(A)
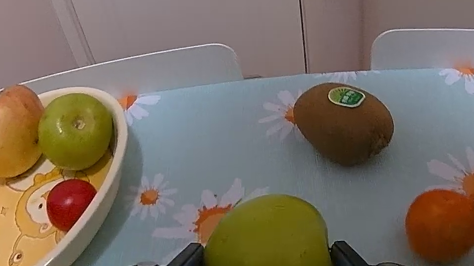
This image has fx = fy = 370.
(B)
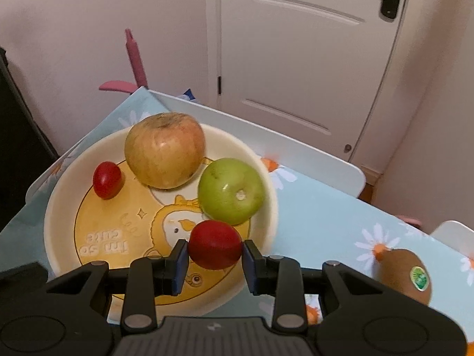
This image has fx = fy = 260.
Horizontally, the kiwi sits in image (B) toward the right.
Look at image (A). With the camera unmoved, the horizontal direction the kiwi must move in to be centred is left.
